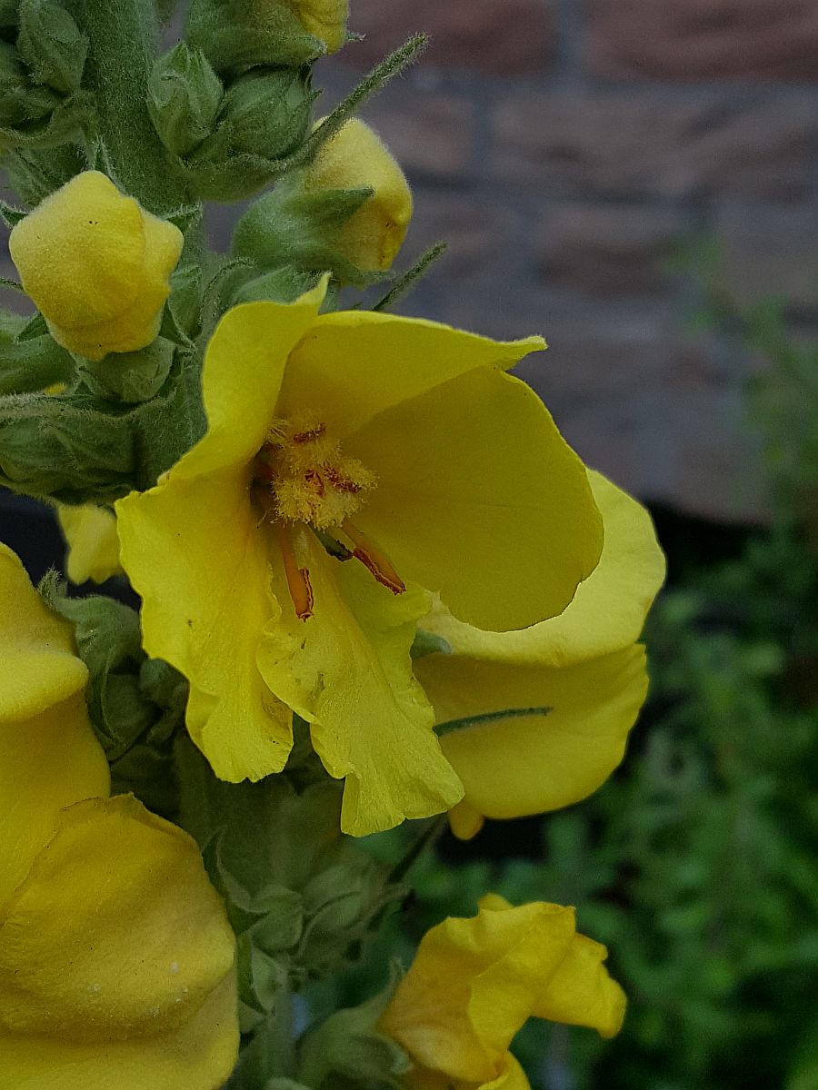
Along its longest axis, the flower center located at 316,502 measures 0.015m.
The yellow flower bud located at 96,266 has a width of 0.013m.
From where the picture was taken, the yellow flower located at 353,495 is about 0.152m away.
The width of the yellow flower located at 353,495 is 0.036m.
The span of the flower center located at 316,502 from edge to edge is 0.008m.
